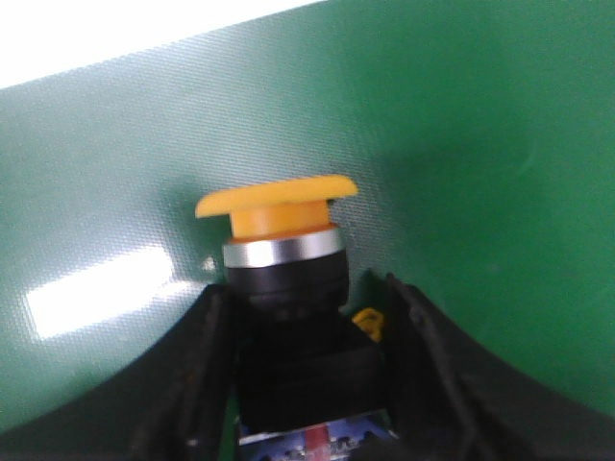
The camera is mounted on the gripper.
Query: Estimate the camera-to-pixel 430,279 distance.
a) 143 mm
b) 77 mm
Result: a)
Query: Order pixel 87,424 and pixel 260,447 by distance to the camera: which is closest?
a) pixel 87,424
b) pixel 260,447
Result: a)
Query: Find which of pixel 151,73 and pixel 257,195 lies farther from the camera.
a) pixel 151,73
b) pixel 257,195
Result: a)
